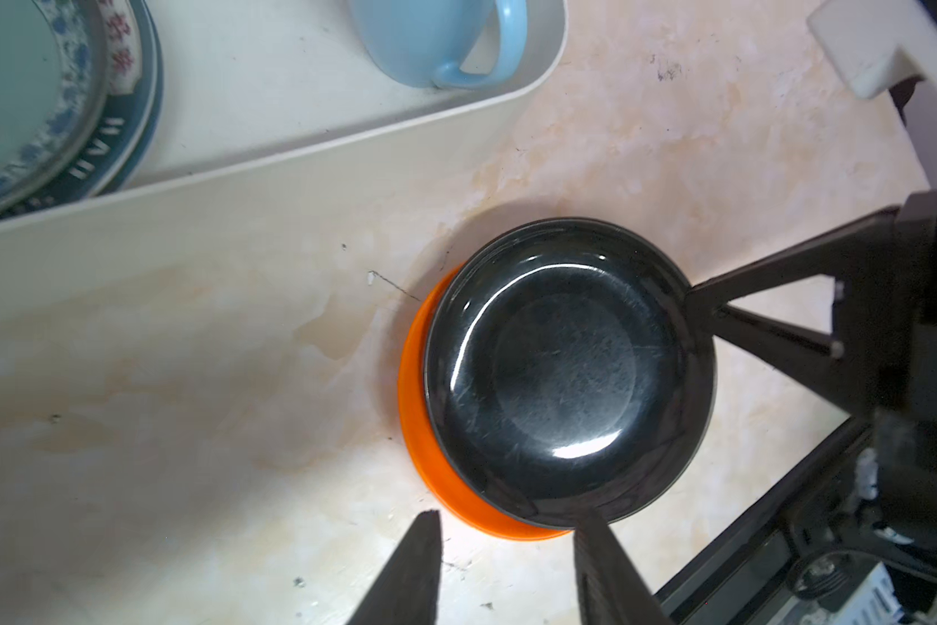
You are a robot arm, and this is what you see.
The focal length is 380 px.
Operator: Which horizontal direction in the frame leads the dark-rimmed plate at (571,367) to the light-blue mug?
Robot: left
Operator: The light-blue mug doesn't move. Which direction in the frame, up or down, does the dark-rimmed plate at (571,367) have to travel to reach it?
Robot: up
